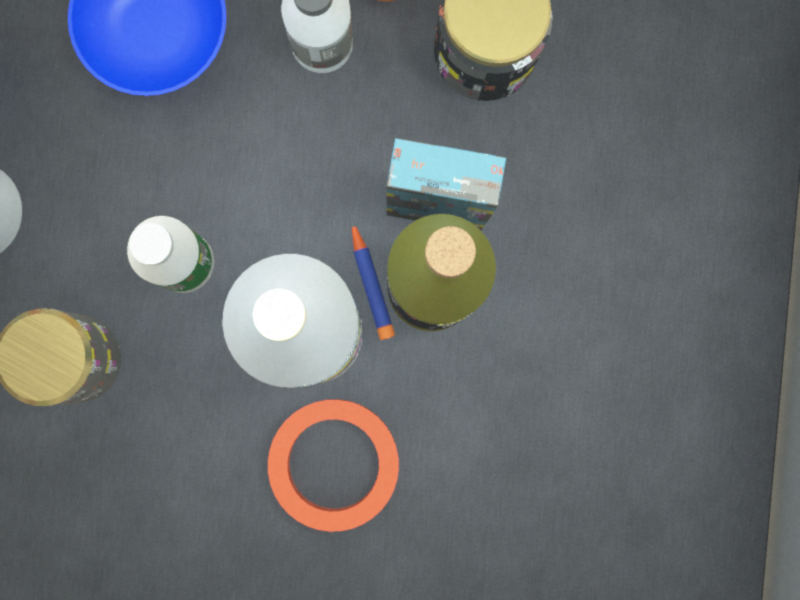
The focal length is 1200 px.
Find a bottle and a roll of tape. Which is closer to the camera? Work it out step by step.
Bottle: pixel (439, 272), depth ≈ 72.5 cm
Roll of tape: pixel (310, 509), depth ≈ 99.0 cm
Depths: 72.5 < 99.0
Closer: bottle
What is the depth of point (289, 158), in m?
1.032
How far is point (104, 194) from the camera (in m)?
1.028
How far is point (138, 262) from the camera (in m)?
0.907
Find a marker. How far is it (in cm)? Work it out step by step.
Position in the image: (371, 286)
Edge pixels: (351, 220), (387, 337)
Size in pixels = √((387 - 351)² + (337 - 220)²) = 122 px
Physical size ≈ 10.5 cm
Distance from the camera = focal length · physical size / size in pixels = 1200 · 10.5 / 122 = 103.3 cm
